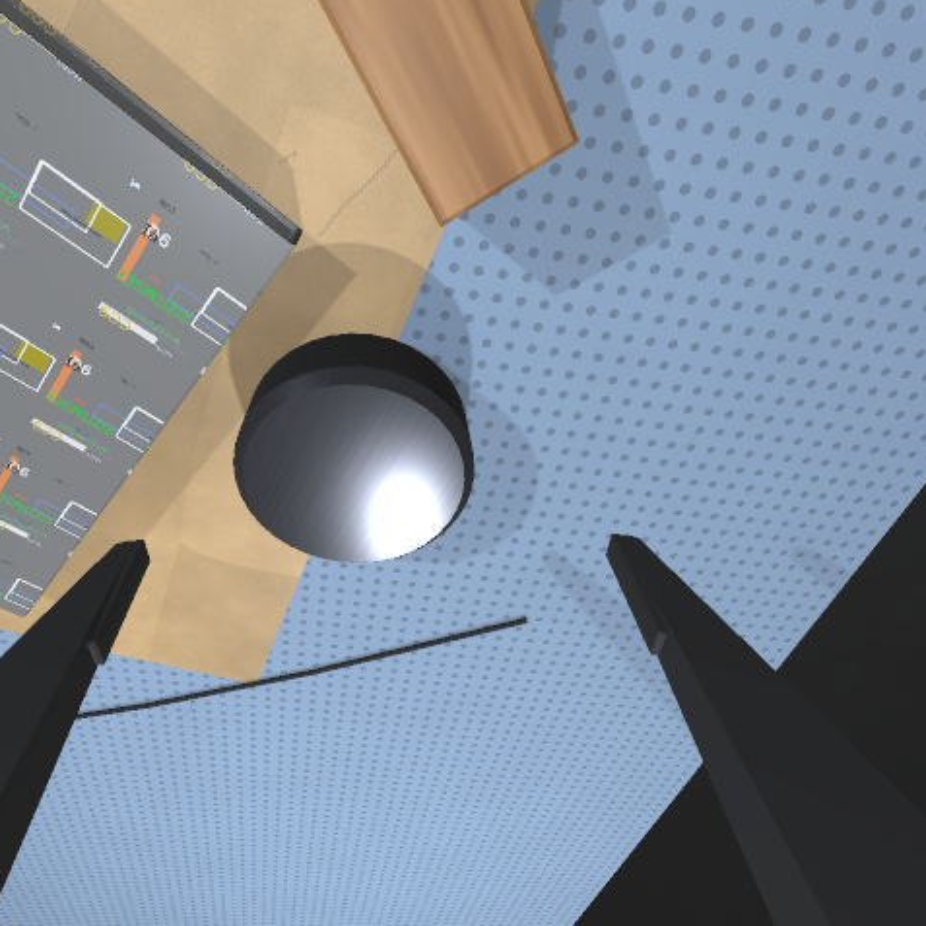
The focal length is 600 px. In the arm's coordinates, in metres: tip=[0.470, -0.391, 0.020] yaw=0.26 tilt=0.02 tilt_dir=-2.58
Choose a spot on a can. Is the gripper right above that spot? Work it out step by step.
Can: at (354, 449)
Spot straight below the gripper: (385, 324)
Offset right in the picture: about -0.010 m
Offset up in the picture: about -0.030 m
Picture right, in the arm's axes = (cos(yaw), sin(yaw)) = (cos(0.26), sin(0.26)) = (0.966, 0.257)
Picture up, in the arm's axes = (-sin(yaw), cos(yaw)) = (-0.257, 0.966)
Move = offset right * picture right + offset up * picture up = -0.010 * (0.966, 0.257) + (-0.030) * (-0.257, 0.966) = (-0.002, -0.032) m
Target = tip + move = (0.470, -0.391) + (-0.002, -0.032) = (0.468, -0.423) m
Distance to move = sqrt((-0.002)^2 + (-0.032)^2) = 0.032 m
Lined up (within 0.02 m)? 0.032 >= 0.02, so no
